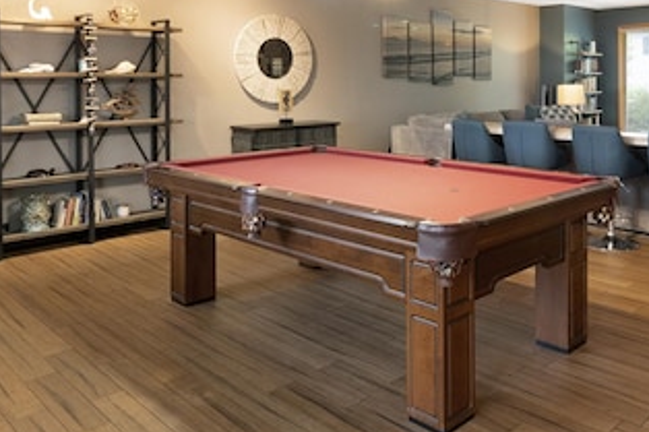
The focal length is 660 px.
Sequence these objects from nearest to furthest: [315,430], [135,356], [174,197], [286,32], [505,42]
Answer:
[315,430]
[135,356]
[174,197]
[286,32]
[505,42]

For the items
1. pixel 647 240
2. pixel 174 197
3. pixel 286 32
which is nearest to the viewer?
pixel 174 197

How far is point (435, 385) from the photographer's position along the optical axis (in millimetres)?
2571

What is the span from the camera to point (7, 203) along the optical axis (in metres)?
5.81

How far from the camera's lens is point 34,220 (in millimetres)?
5703

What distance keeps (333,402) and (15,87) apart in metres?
4.13

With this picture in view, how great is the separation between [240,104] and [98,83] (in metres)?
1.33

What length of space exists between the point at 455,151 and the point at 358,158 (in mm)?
1641

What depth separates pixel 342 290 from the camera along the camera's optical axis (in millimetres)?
4342

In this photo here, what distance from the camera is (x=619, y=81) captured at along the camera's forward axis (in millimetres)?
10138

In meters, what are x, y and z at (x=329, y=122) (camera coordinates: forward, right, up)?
(7.11, 0.07, 1.00)

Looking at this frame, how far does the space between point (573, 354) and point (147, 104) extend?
454cm

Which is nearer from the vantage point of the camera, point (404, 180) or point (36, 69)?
point (404, 180)

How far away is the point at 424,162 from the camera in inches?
160

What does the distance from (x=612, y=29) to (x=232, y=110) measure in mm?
6825

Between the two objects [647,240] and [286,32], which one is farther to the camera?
[286,32]

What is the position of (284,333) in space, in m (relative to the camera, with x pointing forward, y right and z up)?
(3.69, -0.19, -0.60)

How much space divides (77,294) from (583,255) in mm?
3118

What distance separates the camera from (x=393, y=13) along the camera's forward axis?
7.83 m

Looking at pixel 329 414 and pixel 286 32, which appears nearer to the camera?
pixel 329 414

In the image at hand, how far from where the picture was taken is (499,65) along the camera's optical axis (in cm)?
934

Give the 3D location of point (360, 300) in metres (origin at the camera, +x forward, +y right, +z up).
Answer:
(4.13, 0.24, -0.50)

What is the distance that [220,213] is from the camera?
3.84 metres
